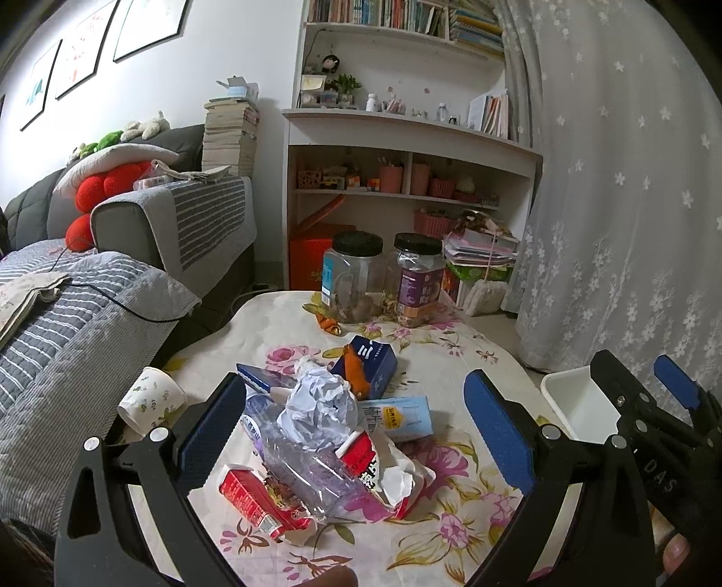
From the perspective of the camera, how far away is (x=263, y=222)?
1.235m

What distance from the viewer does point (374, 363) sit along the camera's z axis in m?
0.381

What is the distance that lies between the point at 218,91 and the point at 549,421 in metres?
1.594

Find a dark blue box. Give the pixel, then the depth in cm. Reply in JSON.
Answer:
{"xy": [372, 361], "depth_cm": 38.2}

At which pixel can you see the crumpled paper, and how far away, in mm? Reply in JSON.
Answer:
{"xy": [318, 404], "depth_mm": 221}

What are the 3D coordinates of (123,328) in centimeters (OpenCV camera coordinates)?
(-34.5, 4.4, 30.5)

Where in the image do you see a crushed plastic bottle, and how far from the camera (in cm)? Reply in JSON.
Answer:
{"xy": [307, 470], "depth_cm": 21.8}

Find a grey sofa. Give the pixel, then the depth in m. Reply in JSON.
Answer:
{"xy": [135, 225], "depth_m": 0.423}

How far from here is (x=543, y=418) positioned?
0.313 m

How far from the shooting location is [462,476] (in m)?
0.249

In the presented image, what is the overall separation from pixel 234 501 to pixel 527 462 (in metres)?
0.251

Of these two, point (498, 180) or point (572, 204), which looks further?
point (498, 180)

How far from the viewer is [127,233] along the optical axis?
1.388 ft

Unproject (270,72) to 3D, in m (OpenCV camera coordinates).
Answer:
(-0.392, -1.029, 0.910)

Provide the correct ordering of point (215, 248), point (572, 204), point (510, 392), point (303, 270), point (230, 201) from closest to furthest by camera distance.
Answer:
point (510, 392) → point (572, 204) → point (215, 248) → point (230, 201) → point (303, 270)

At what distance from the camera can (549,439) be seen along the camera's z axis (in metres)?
0.059

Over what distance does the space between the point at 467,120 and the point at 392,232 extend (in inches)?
29.02

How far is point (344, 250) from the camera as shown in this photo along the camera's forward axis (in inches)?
18.55

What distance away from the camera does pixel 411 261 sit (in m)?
0.495

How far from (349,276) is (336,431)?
30.4 centimetres

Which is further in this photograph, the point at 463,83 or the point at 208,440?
the point at 463,83
